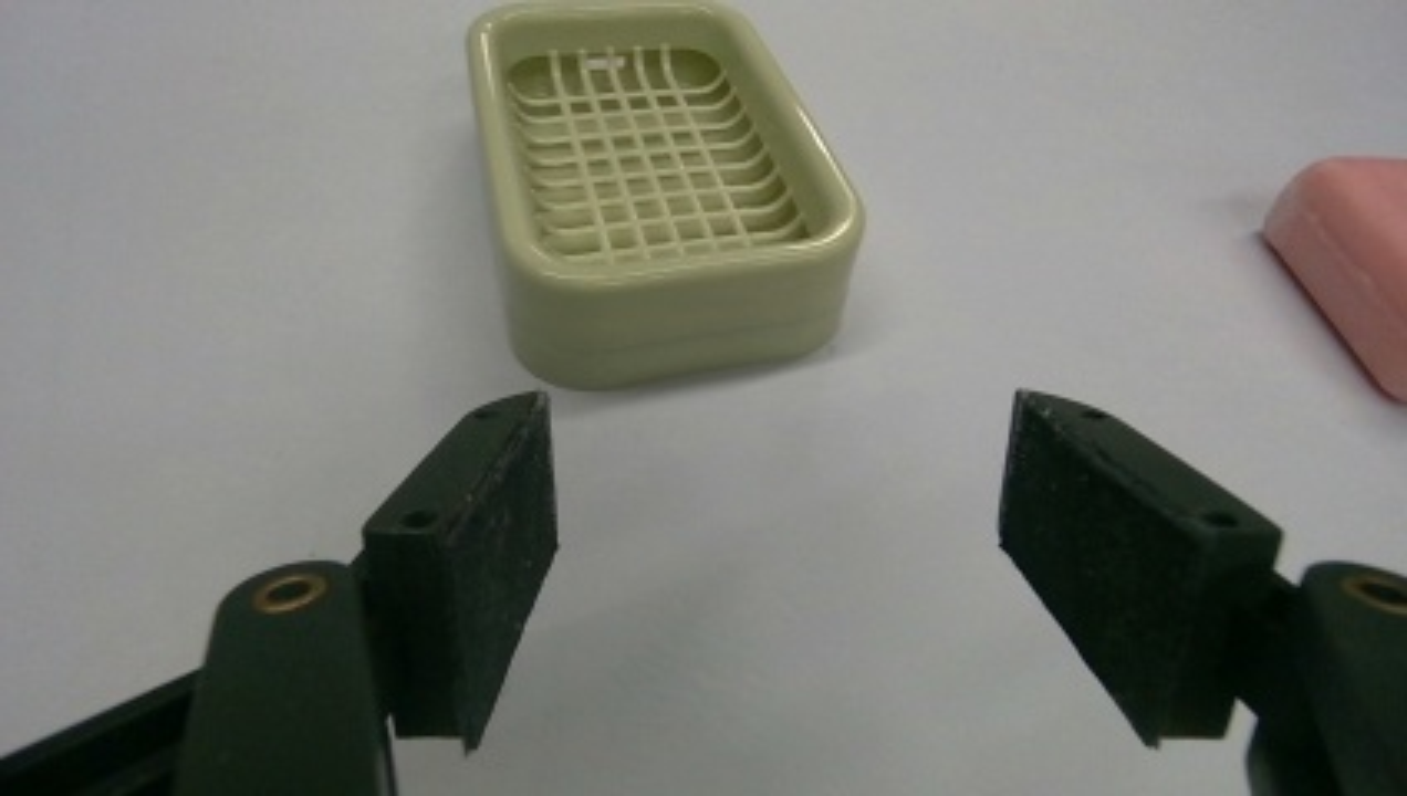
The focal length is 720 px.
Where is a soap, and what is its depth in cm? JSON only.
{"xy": [1352, 263], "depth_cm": 19.7}
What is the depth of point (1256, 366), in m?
0.20
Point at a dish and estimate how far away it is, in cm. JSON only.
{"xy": [665, 177], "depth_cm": 19.7}
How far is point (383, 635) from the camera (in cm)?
6.8
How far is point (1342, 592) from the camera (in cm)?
6.2
